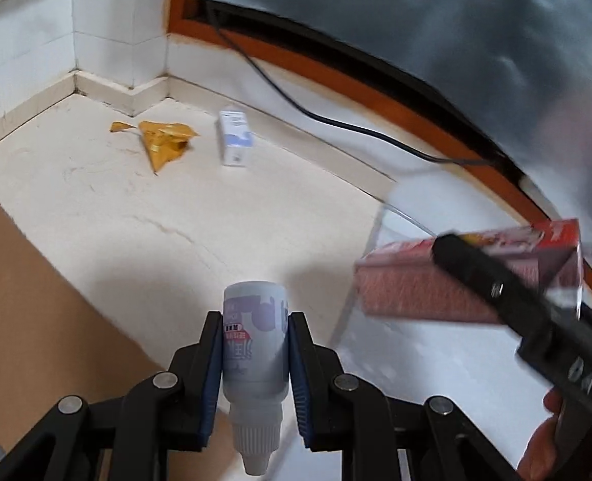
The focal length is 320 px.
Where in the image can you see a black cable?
[347,126]

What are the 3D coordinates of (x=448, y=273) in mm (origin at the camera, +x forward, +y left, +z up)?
(127, -67, -14)

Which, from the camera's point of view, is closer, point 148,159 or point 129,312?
point 129,312

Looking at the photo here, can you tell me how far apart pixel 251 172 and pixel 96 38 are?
0.341 metres

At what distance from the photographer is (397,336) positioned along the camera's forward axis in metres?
0.340

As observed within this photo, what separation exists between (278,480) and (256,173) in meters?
0.361

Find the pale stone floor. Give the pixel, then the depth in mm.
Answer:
(129, 224), 311 mm

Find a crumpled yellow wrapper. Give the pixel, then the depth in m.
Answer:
(162, 142), 0.354 m

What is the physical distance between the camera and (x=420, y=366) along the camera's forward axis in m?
0.326

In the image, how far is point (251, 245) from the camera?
0.347 meters

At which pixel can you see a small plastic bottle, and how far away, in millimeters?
[254,357], 101 millimeters

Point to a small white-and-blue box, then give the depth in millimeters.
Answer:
(234, 138), 395 millimeters

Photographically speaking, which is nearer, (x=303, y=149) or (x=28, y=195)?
(x=28, y=195)

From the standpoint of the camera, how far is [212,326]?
0.105 m

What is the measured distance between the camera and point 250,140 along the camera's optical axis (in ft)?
1.312

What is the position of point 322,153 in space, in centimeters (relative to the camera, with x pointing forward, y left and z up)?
(44.8, -4.1, 12.6)

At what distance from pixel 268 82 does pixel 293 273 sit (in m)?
0.241

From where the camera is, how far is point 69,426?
0.159ft

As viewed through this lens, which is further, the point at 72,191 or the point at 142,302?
the point at 72,191

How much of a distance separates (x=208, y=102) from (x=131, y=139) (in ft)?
0.460

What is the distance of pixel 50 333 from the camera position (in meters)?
0.211

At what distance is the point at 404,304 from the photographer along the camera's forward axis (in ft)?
0.520
